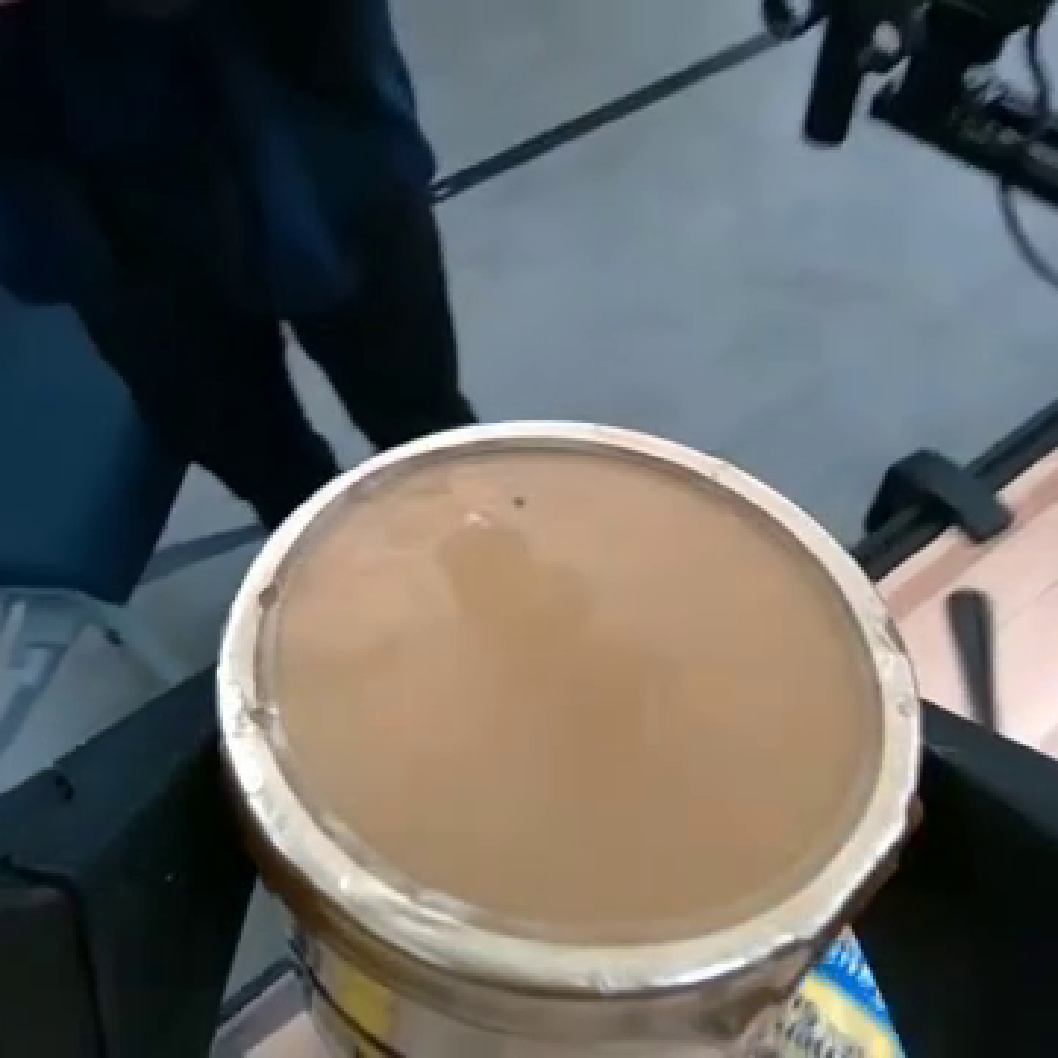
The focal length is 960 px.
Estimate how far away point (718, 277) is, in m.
1.903
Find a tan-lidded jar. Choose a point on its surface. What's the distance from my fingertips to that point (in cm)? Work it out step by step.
Where the fingertips would meet: at (546, 697), depth ≈ 10.9 cm
Tan-lidded jar: at (565, 686), depth ≈ 8.1 cm
Forward = object depth - fingertip depth = 8.1 - 10.9 = -2.8 cm
Right of the fingertips ≈ -0.1 cm
Down from the fingertips ≈ -0.6 cm
Distance = sqrt(forward^2 + right^2 + down^2) = sqrt((-2.8)^2 + (-0.1)^2 + (-0.6)^2) = 2.9 cm
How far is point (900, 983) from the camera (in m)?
0.084
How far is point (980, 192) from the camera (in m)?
2.006
